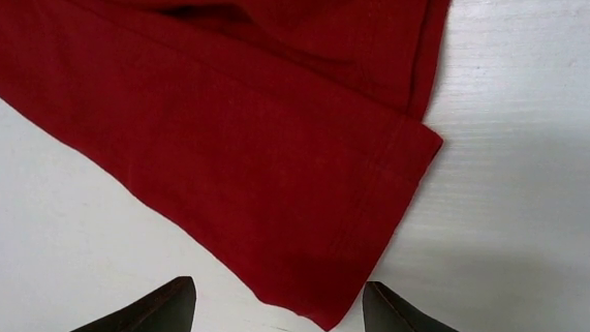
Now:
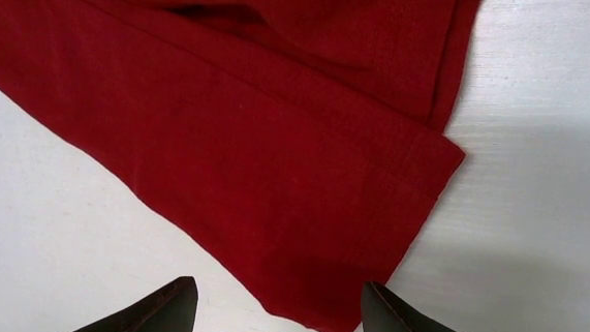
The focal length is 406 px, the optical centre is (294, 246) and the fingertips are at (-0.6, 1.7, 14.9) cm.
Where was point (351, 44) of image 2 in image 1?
[332, 39]
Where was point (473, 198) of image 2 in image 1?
[453, 183]
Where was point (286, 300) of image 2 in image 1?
[278, 289]
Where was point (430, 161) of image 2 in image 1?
[410, 148]
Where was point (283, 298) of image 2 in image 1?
[275, 287]
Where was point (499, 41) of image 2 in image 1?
[471, 34]
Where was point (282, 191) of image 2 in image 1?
[271, 183]
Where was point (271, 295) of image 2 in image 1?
[263, 285]
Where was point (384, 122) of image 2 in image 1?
[366, 113]
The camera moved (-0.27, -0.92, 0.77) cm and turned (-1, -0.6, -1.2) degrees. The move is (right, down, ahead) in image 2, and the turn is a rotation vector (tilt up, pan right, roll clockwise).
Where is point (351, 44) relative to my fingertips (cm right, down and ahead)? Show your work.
Same point in image 1: (332, 39)
Lens distortion: small
Corrected for the turn = (332, 39) rotated by (1, 0.6, 1.2) degrees = (341, 31)
Shift in y = 31 - 44 = -13 px
Pixels from centre = 31 - 246 = -215 px
Depth = (focal length × move down - pixels from centre × move ahead) / shift = (406 × (-0.92) - (-215) × 0.77) / (-13) = (-373.52 - (-165.55)) / (-13) = -207.97 / (-13) = 16.0 cm
Right of the camera = (x - centre x) × depth / focal length = (351 - 294) × 16.0 / 406 = 2.2 cm
Down from the camera = (y - centre y) × depth / focal length = (44 - 246) × 16.0 / 406 = -8.0 cm
Offset = (right, down, depth) - fingertips = (2.2, -8.0, 16.0) - (-0.6, 1.7, 14.9) = (2.8, -9.7, 1.1) cm
Between the fingers? no
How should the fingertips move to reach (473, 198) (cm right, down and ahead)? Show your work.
Same point in image 1: (453, 183)
Lens distortion: small
Corrected for the turn = (453, 183) rotated by (1, 0.6, 1.2) degrees = (460, 179)
Shift in y = 179 - 198 = -19 px
Pixels from centre = 179 - 246 = -67 px
Depth = (focal length × move down - pixels from centre × move ahead) / shift = (406 × (-0.92) - (-67) × 0.77) / (-19) = (-373.52 - (-51.59)) / (-19) = -321.93 / (-19) = 16.9 cm
Right of the camera = (x - centre x) × depth / focal length = (473 - 294) × 16.9 / 406 = 7.5 cm
Down from the camera = (y - centre y) × depth / focal length = (198 - 246) × 16.9 / 406 = -2.0 cm
Offset = (right, down, depth) - fingertips = (7.5, -2.0, 16.9) - (-0.6, 1.7, 14.9) = (8.1, -3.7, 2.0) cm
Between the fingers? no
